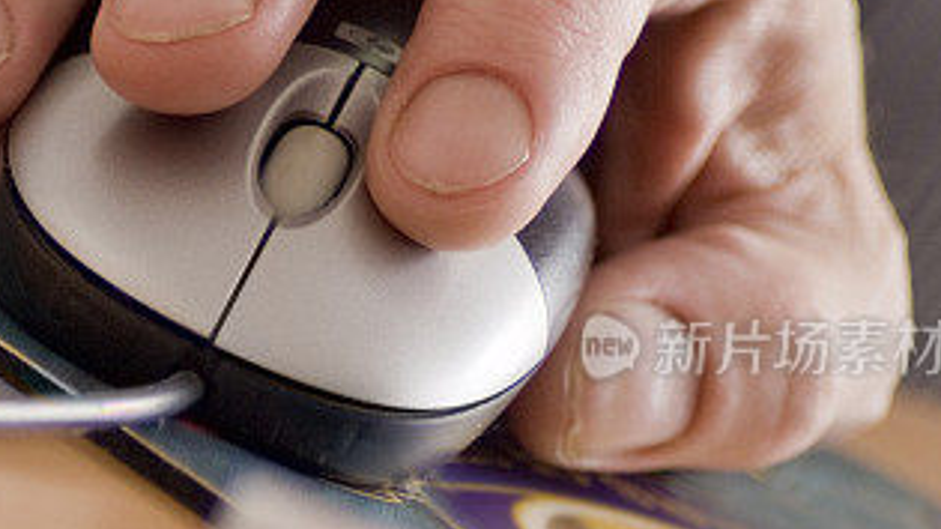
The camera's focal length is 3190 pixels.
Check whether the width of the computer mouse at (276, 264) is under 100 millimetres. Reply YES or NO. YES
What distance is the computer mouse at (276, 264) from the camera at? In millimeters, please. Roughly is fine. ~318 millimetres
